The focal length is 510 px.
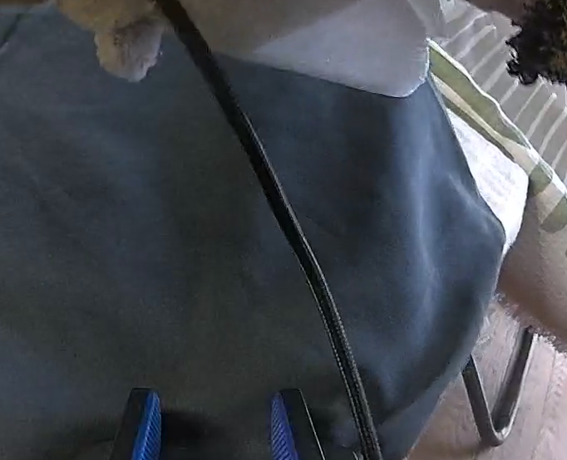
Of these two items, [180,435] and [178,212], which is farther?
[178,212]

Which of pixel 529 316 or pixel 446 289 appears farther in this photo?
pixel 529 316

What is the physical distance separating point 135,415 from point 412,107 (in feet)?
0.516

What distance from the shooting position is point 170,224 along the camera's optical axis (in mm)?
137

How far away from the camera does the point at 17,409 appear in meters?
0.098

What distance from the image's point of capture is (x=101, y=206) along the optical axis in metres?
0.133

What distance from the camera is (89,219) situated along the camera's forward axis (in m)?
0.130

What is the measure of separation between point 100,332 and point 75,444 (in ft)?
0.093

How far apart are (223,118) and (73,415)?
0.332 ft

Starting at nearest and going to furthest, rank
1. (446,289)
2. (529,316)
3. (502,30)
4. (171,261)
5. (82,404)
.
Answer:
(82,404) < (171,261) < (446,289) < (529,316) < (502,30)

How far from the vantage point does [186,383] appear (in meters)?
0.116

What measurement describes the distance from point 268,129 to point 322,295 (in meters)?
0.061

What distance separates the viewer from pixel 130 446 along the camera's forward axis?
0.083 m

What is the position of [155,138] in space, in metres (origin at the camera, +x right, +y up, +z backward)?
(-0.038, 0.028, -0.150)

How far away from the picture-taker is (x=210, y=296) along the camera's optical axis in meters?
0.130

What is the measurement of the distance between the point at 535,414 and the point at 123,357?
0.896 meters

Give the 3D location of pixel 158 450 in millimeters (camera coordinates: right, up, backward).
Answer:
(-26, -46, -98)

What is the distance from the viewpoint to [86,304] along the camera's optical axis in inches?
4.65

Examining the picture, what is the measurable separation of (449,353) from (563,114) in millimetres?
900

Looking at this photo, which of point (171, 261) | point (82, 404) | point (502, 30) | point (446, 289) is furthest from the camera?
point (502, 30)

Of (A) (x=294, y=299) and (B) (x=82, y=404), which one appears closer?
(B) (x=82, y=404)

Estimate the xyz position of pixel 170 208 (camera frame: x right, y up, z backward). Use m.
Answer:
(-0.031, 0.006, -0.139)

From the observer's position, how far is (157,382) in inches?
4.48
